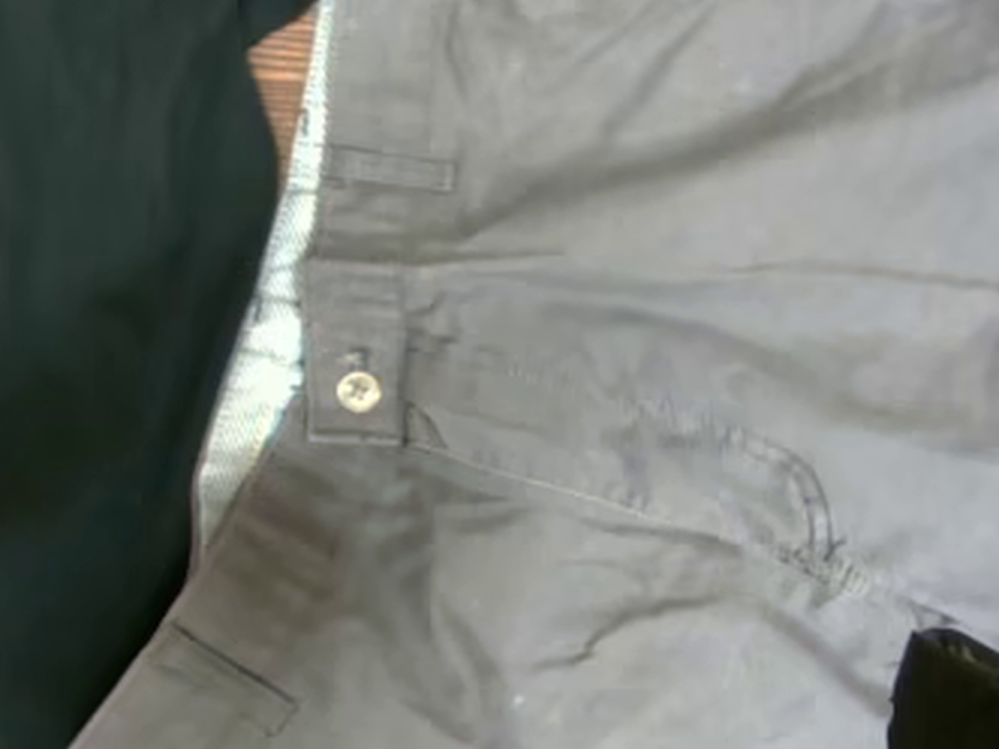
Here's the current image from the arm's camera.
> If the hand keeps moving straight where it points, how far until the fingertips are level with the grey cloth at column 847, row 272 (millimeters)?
275 millimeters
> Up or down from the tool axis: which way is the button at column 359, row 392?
down
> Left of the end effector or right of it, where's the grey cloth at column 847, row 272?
right
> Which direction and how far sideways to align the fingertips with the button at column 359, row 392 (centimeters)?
left by 2.8 centimeters
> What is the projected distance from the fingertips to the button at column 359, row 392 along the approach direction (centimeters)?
25.0 centimeters
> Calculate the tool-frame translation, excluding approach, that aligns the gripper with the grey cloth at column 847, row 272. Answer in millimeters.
right by 159 millimeters and down by 77 millimeters
